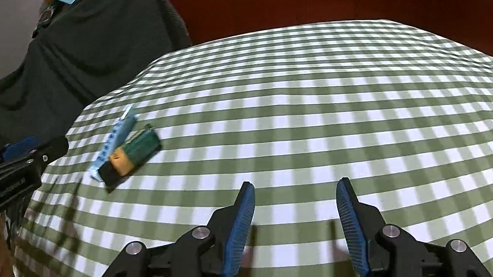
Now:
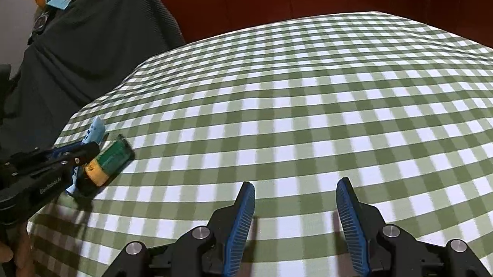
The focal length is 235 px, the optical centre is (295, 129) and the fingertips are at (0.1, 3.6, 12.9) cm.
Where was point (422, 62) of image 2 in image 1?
[416, 69]
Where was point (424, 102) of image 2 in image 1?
[414, 106]
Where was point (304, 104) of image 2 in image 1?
[300, 103]
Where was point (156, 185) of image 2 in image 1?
[160, 174]
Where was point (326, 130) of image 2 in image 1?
[321, 128]
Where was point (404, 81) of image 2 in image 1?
[396, 86]
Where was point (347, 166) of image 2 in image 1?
[343, 161]
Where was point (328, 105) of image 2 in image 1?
[323, 105]
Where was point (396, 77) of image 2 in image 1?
[388, 82]
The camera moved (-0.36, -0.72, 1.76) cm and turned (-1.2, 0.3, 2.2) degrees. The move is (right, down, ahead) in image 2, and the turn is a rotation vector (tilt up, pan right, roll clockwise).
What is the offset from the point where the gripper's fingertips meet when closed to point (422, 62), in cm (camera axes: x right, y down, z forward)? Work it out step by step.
In image 1: (416, 69)
Lens distortion: too large to triangulate
Depth ≈ 24.6 cm
Right of the camera ≈ 15.5 cm
Down from the camera ≈ -8.1 cm
Offset = (right, down, depth) − fingertips = (15.5, -8.1, 24.6) − (0.1, 3.6, 12.9) = (15.4, -11.7, 11.7) cm
Would closing now pinch that exact spot? no
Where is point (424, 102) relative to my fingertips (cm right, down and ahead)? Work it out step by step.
In image 1: (414, 106)
Lens distortion: too large to triangulate
Depth ≈ 19.6 cm
Right of the camera ≈ 12.1 cm
Down from the camera ≈ -2.5 cm
Offset = (right, down, depth) − fingertips = (12.1, -2.5, 19.6) − (0.1, 3.6, 12.9) = (12.0, -6.1, 6.7) cm
Would closing now pinch that exact spot? no
